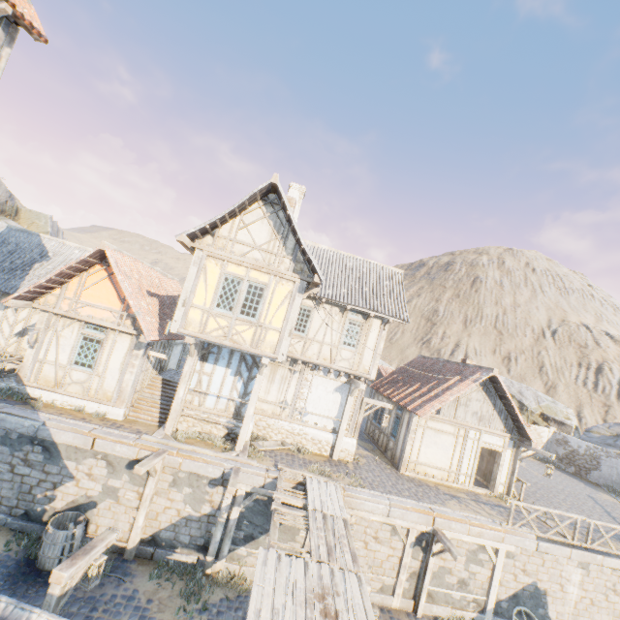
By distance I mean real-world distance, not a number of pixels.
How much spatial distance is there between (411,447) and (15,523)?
15143mm

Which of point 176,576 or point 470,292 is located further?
point 470,292

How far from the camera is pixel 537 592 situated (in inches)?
463

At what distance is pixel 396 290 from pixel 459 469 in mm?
9412

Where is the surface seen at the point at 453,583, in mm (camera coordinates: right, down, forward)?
(5282, 10049, 11383)

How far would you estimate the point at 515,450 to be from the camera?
1573 centimetres

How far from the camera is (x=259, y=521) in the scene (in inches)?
420

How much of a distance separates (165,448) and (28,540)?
4.49 m

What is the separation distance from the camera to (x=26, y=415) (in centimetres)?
1009

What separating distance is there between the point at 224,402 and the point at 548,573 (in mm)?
14174

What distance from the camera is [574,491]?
2094cm

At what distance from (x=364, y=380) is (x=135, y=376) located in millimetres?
10072

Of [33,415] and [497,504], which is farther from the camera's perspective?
[497,504]

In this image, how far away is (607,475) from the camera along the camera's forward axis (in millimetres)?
25156

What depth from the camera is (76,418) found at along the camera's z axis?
11164 millimetres

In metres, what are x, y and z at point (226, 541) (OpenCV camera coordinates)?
(-2.81, 7.75, 10.40)

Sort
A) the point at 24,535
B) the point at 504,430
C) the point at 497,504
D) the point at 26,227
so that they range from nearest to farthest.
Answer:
the point at 24,535 → the point at 497,504 → the point at 504,430 → the point at 26,227

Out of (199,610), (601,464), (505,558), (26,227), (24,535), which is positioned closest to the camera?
(199,610)

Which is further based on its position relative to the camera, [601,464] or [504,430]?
[601,464]

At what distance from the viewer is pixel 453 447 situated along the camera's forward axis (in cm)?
1540

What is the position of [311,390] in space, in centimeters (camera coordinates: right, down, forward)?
(7, 387, 1484)

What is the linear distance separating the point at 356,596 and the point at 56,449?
393 inches

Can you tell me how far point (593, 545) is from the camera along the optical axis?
483 inches
